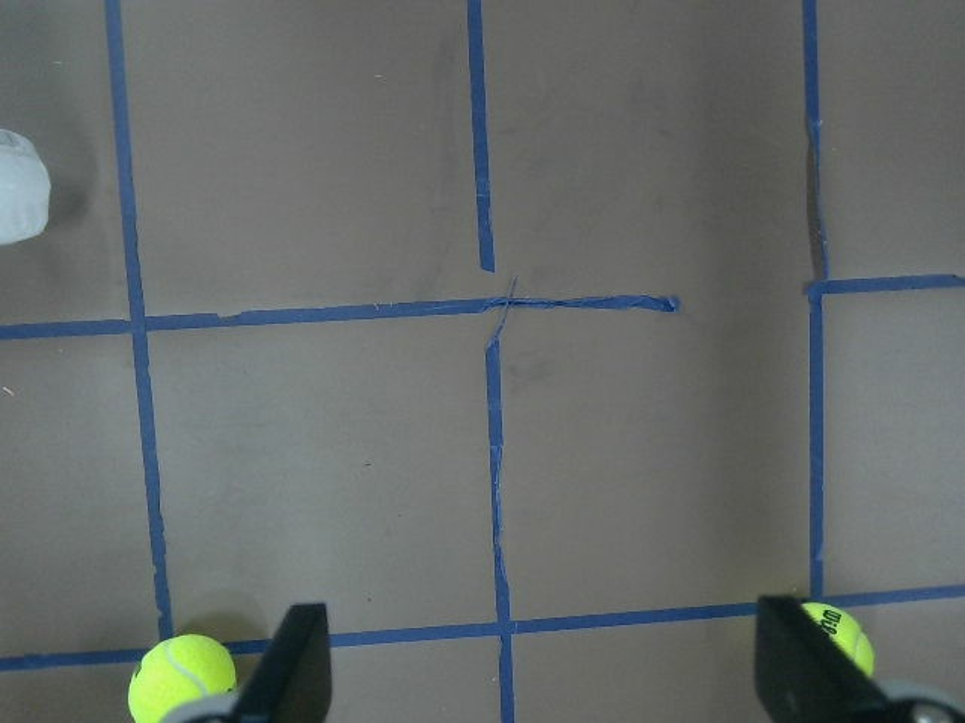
Q: I need the approach-axis distance from the fingertips to the yellow-green ball at (186, 669). Use m. A rough figure will do.
A: 0.28 metres along the approach axis.
Q: In the left-right direction, how far is the yellow-green ball at (186, 669) from the fingers? Use m. A rough figure will do.
A: 0.21 metres to the left to line up with the yellow-green ball at (186, 669).
Q: What's the vertical misalignment between the gripper heading and the yellow-green ball at (186, 669), seen in the wrist cam? Use m. A rough figure will do.
A: 0.17 metres down in the tool frame.
